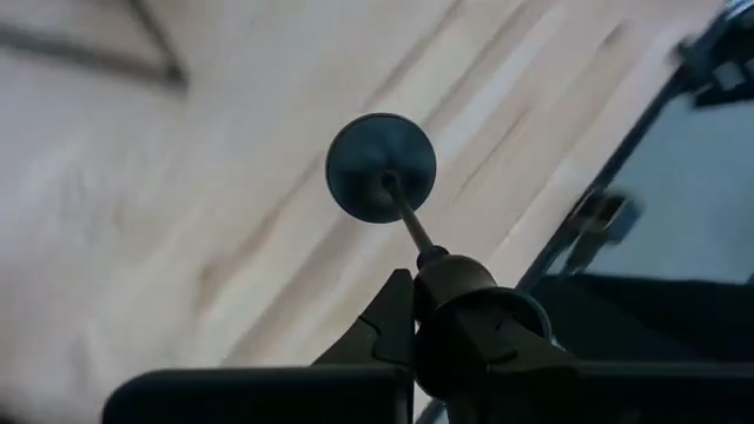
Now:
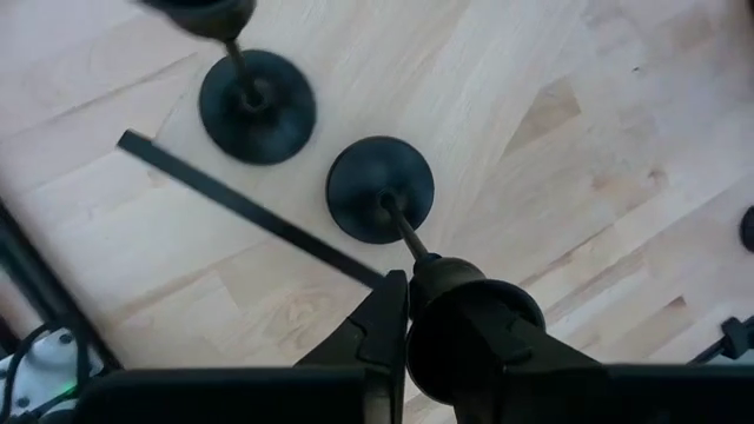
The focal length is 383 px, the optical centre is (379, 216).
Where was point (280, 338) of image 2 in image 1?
[84, 225]
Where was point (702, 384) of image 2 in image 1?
on the gripper
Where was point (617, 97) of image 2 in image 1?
out of view
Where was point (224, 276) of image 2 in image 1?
out of view
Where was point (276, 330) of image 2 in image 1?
[71, 216]
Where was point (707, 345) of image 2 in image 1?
[657, 84]
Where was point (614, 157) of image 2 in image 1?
out of view
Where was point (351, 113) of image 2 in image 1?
out of view
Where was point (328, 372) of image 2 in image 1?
on the gripper
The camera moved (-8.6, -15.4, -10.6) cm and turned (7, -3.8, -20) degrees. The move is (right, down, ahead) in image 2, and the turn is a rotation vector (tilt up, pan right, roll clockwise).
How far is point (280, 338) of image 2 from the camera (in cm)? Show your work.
Match in image 1: (84, 225)
Lens distortion: small
With the camera's turn undone = (84, 225) rotated by (-7, 3.8, 20) degrees = (130, 177)
Disparity in y = 177 − 338 = -161 px
Pixels from centre = 177 − 216 = -39 px
Depth = (focal length × move down − pixels from centre × move ahead) / disparity = (383 × (-15.4) − (-39) × (-10.6)) / (-161) = (-5898.2 − 413.4) / (-161) = -6311.6 / (-161) = 39.2 cm
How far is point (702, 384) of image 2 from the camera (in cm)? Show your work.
Match in image 1: it moves with the camera, so can't triangulate
Estimated depth ≈ 3.5 cm
